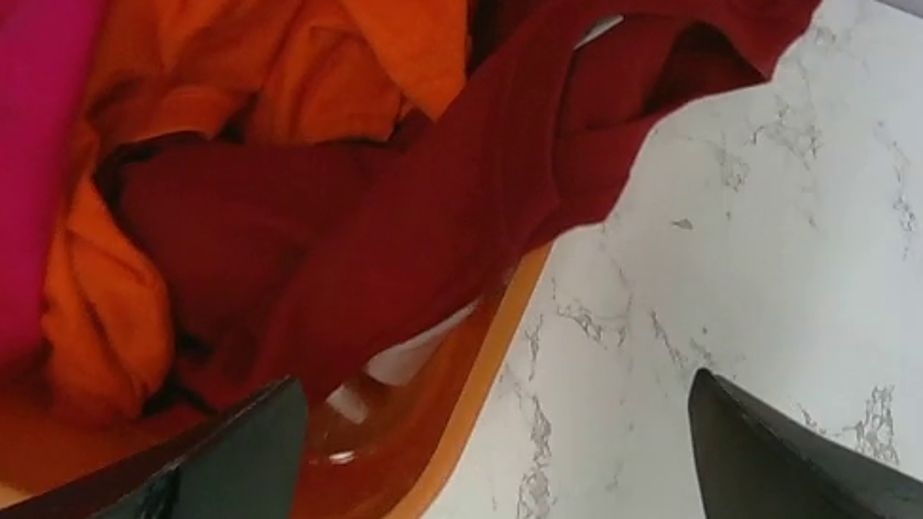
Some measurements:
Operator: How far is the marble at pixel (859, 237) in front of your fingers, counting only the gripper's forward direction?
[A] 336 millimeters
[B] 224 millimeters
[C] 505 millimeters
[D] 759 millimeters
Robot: B
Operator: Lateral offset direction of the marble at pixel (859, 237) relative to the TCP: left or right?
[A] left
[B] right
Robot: B
